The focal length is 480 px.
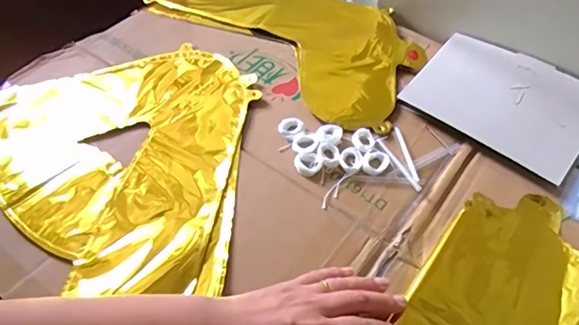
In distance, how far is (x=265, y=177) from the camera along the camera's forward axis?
0.49 metres

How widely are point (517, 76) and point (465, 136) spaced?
127 millimetres

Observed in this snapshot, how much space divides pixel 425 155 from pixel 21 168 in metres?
0.42

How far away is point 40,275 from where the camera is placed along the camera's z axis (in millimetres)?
418

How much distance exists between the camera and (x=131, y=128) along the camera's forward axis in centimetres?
52.4

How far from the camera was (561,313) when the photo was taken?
39.4cm

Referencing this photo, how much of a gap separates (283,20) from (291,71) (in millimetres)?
107

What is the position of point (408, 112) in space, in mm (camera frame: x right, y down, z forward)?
(141, -59, 563)

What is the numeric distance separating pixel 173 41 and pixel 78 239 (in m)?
0.32

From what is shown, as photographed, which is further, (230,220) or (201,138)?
(201,138)

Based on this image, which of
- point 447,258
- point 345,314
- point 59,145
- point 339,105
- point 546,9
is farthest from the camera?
point 546,9

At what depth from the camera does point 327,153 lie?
0.51 metres

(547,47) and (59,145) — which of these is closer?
(59,145)

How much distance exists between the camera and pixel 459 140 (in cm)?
53.9

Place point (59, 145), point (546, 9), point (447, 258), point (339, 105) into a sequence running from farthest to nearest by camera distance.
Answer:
point (546, 9)
point (339, 105)
point (59, 145)
point (447, 258)

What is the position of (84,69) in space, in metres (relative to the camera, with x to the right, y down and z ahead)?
(-0.250, -0.113, 0.580)

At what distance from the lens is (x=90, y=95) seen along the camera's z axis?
547 millimetres

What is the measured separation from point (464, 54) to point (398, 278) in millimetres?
339

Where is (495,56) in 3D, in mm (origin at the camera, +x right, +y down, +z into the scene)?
(269, -138, 623)

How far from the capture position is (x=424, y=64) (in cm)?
61.5

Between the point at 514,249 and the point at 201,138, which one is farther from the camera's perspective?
the point at 201,138

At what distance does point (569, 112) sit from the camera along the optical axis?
21.93 inches

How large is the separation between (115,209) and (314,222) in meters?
0.19
